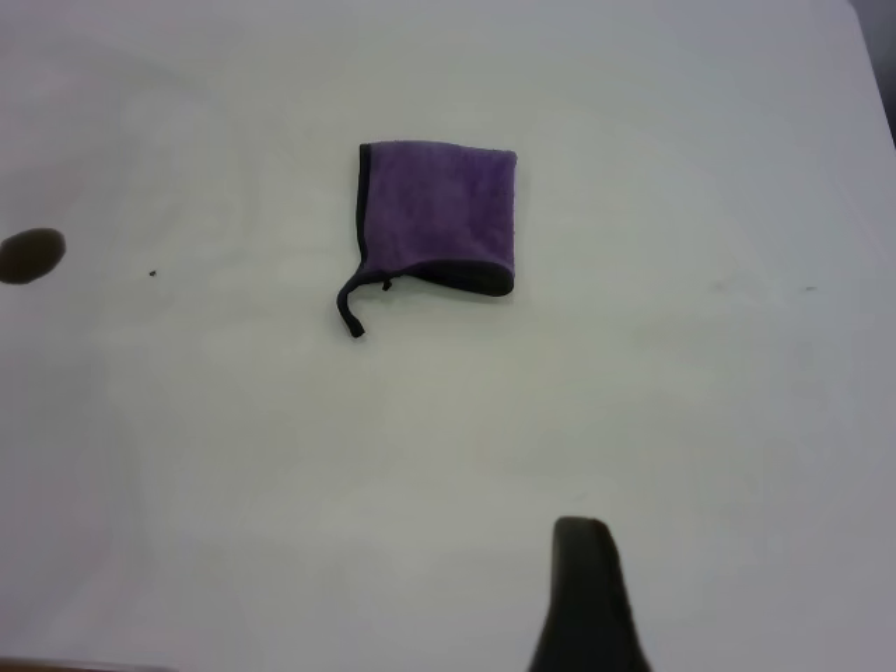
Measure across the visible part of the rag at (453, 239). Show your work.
Physical size ≈ 10.6 cm
Endpoints: (357, 238), (513, 240)
Size in the image = √((513 − 357)² + (240 − 238)²) = 156 px
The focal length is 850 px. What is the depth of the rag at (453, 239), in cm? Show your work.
Distance from the camera = focal length × physical size ÷ size in the image = 850 × 10.6 ÷ 156 = 57.8 cm
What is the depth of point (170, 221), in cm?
58.8
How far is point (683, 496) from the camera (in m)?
0.494
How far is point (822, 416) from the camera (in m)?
0.521
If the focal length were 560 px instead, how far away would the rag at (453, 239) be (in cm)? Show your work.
Distance from the camera = focal length × physical size ÷ size in the image = 560 × 10.6 ÷ 156 = 38.1 cm
